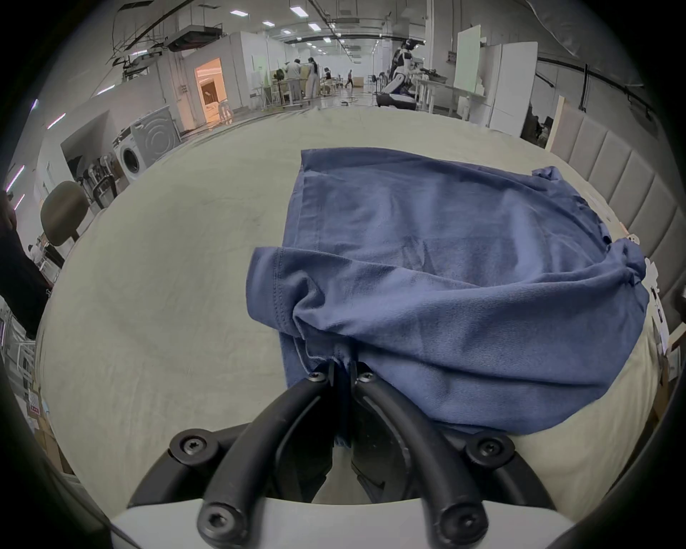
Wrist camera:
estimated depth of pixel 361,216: 160 millimetres
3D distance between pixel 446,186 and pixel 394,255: 122 millimetres
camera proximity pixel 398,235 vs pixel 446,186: Pixel 398,235
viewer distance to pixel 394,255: 136 millimetres
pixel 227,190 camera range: 221 millimetres
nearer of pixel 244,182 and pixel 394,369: Pixel 394,369
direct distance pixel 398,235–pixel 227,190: 219 millimetres
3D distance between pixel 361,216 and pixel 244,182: 177 millimetres
